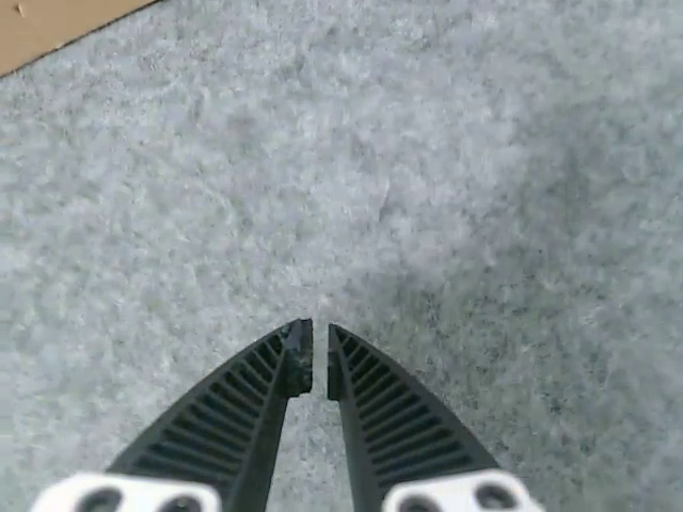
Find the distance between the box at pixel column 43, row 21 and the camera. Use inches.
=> around 7.6 inches
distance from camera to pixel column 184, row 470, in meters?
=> around 0.080 meters
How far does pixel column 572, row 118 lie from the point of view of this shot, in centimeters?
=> around 17.0 centimeters
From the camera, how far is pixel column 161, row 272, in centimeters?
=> around 17.3 centimeters
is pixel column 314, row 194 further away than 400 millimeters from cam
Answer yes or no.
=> no
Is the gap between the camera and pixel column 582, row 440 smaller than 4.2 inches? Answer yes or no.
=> no
